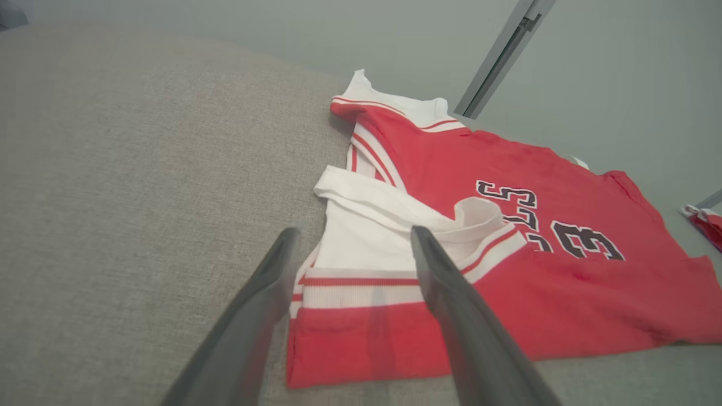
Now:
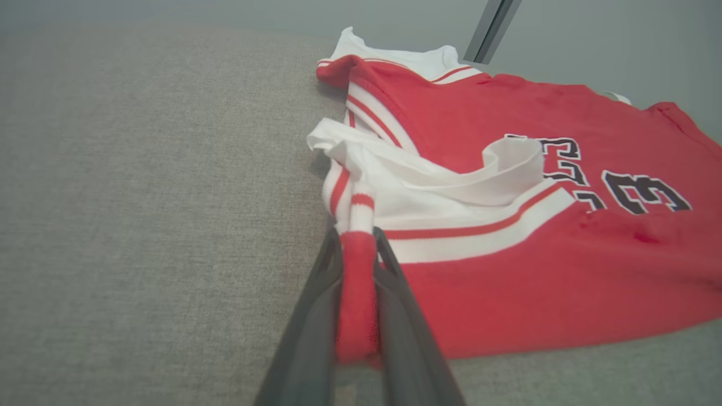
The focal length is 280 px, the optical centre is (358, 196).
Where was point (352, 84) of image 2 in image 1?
[358, 125]
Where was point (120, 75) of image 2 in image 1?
[164, 82]
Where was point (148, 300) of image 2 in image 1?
[180, 264]
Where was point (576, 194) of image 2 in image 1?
[528, 235]
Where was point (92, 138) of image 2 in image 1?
[140, 131]
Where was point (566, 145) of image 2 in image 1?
[526, 196]
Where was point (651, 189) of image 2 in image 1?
[592, 240]
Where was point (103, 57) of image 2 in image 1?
[148, 63]
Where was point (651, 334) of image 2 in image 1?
[572, 349]
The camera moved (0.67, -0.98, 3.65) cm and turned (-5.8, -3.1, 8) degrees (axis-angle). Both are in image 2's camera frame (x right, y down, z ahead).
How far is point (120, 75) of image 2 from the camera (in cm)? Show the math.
Match in image 1: (164, 82)
Lens distortion: too large to triangulate
Estimated depth ≈ 19.9 cm
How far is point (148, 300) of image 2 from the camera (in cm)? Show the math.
Match in image 1: (180, 264)
Lens distortion: small
Without the rotation = (180, 264) rotated by (5.8, 3.1, -8) degrees = (213, 255)
Parallax in x = 213 − 148 = 65 px
Pixels from centre = 213 − 358 = -145 px
Depth = (focal length × move right − pixels from centre × move ahead) ÷ parallax = (280 × 0.67 − (-145) × 3.65) ÷ 65 = (187.6 − (-529.25)) ÷ 65 = 716.85 ÷ 65 = 11.0 cm
